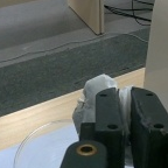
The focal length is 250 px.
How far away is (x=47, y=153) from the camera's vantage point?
21.0 cm

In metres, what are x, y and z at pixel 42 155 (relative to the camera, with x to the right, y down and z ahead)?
(-0.033, 0.058, 0.207)

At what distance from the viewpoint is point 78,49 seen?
166.2 cm

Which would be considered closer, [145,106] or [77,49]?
[145,106]

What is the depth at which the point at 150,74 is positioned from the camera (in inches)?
8.24

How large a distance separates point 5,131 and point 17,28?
66.01 inches

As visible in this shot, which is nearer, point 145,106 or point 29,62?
point 145,106

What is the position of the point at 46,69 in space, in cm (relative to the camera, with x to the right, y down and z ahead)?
(-22.0, -8.5, 152.3)

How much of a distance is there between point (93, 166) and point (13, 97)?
1.350m

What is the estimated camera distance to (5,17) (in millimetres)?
2075

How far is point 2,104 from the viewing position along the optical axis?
52.21 inches

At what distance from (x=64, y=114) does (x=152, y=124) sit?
290mm

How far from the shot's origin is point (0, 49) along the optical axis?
171.8cm

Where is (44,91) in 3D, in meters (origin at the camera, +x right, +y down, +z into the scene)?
(-0.205, 0.042, 1.376)

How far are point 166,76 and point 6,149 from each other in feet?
0.689

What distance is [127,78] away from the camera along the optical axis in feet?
1.368

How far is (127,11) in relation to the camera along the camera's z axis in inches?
77.76

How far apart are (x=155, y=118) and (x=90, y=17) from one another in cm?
177.5

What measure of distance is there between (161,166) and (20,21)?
6.713 ft

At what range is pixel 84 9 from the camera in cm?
183.6
